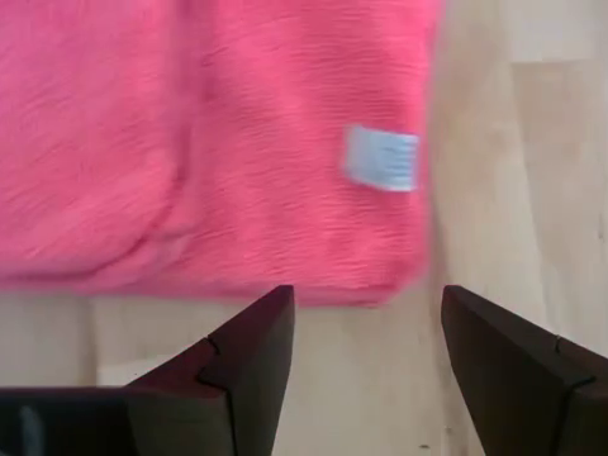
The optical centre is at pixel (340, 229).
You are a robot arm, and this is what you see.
Give me the position of the small white label, taking the gripper's closed fingertip point as the reference, in mm along the camera axes (x forward, y left, z up).
=> [41, -6, 44]
